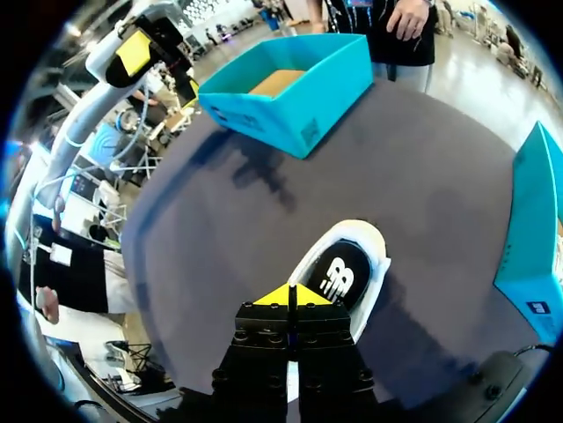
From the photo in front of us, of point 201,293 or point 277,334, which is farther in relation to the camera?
point 201,293

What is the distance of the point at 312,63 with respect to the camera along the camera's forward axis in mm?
395

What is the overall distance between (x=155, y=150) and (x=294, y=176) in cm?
314.7

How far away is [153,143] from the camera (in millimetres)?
2231

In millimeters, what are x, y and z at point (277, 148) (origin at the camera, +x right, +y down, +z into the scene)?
(-34, -141, 365)

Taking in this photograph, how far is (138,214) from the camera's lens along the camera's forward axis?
1.755 ft

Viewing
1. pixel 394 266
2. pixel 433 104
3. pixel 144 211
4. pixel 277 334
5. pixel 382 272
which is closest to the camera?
pixel 277 334

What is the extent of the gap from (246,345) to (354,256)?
13.1cm

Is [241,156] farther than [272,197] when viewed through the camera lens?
Yes

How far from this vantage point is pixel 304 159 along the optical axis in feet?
1.09

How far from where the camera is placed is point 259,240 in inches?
12.13

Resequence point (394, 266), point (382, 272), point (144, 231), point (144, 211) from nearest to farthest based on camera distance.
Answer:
point (382, 272) → point (394, 266) → point (144, 231) → point (144, 211)

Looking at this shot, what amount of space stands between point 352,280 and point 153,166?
114.29 inches

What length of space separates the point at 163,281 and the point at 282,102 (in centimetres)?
47.4

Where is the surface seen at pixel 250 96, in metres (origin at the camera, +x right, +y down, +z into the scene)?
(-0.066, -0.182, 0.233)

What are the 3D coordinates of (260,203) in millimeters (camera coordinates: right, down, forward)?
(-60, -25, 333)

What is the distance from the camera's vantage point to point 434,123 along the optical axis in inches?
10.33

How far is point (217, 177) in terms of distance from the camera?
40.4 cm

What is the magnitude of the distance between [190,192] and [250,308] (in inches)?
17.36

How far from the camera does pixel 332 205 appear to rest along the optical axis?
0.932ft

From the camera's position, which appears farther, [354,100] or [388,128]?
[354,100]

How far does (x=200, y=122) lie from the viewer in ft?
1.87

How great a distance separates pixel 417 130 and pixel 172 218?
60.9 cm
